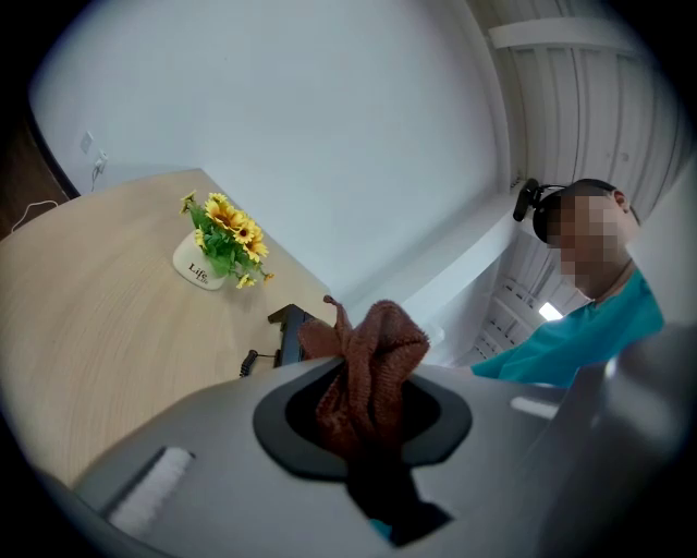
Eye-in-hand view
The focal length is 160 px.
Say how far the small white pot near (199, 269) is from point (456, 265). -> The direct distance between the small white pot near (199, 269) and point (456, 265) works out to 138.5 cm.
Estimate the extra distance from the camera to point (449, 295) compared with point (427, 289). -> Relative to the camera, point (449, 295) is deeper than point (427, 289) by 18.9 cm.
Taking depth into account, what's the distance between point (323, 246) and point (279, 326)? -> The actual distance between point (323, 246) and point (279, 326) is close to 60.8 cm.
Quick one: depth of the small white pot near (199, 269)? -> The z-distance from the camera to the small white pot near (199, 269) is 24.4 cm.
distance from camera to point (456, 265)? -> Along the camera's viewing axis, point (456, 265) is 111.4 cm out.
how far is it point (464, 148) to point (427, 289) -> The distance from point (464, 148) to point (427, 289) is 104.1 cm.
